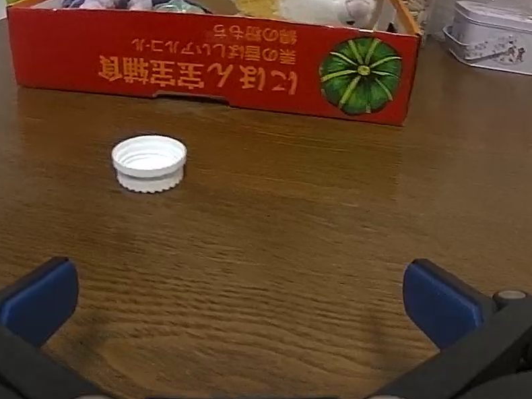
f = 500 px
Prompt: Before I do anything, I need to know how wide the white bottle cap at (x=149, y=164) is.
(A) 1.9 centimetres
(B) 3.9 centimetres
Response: (B)

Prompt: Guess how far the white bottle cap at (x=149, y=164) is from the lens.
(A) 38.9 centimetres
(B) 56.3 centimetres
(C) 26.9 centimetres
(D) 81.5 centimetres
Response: (C)

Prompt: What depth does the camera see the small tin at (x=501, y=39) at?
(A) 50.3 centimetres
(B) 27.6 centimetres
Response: (A)

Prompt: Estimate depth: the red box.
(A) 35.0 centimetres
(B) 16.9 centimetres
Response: (A)

